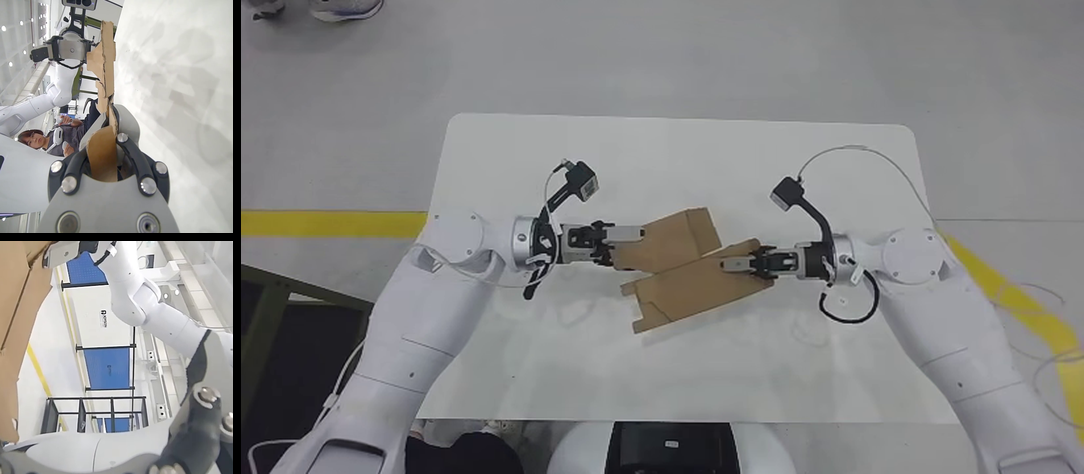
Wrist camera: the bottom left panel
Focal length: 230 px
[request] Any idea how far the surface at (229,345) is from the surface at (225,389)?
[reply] approx. 52.9 centimetres
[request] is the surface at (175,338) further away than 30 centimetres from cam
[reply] yes
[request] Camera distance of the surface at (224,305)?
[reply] approx. 540.3 centimetres
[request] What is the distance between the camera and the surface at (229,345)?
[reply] approx. 57.6 centimetres
